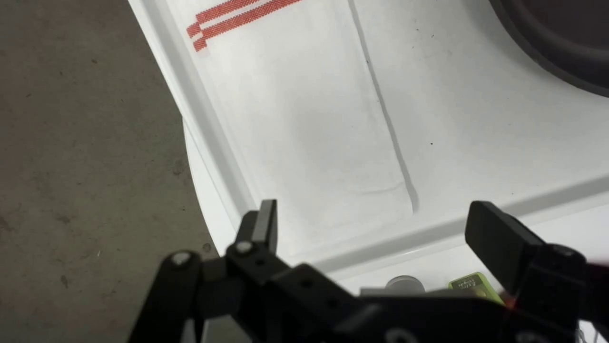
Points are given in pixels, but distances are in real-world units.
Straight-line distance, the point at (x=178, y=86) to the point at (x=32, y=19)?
Around 102.3 cm.
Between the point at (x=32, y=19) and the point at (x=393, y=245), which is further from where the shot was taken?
The point at (x=32, y=19).
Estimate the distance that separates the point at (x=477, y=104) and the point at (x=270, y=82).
Around 20.8 cm.
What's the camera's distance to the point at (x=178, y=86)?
Around 34.6 cm.
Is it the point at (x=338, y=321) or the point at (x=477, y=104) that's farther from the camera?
The point at (x=477, y=104).
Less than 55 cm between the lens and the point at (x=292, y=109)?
Yes.
